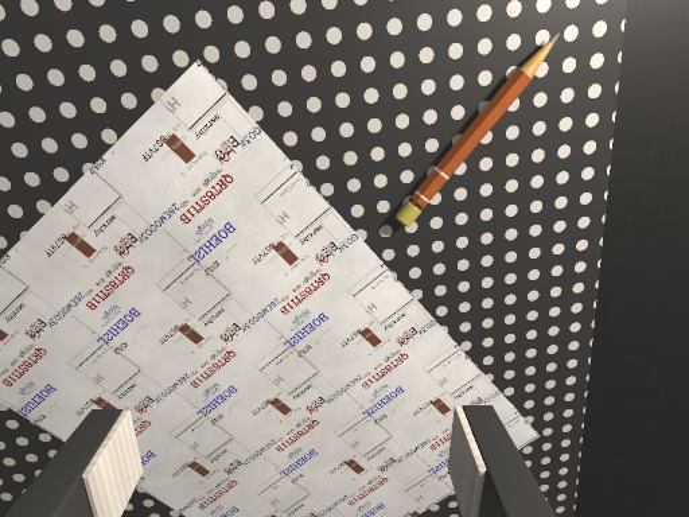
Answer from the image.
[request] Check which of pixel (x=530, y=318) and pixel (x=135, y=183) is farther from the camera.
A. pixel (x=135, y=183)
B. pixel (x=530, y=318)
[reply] B.
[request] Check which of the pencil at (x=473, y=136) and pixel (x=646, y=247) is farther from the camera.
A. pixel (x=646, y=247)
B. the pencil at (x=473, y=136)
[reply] A.
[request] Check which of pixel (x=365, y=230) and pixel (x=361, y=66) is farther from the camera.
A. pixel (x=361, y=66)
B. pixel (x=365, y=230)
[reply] B.
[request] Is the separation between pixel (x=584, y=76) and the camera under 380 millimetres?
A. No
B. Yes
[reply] B.
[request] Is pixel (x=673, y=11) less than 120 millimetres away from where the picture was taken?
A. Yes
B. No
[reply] B.
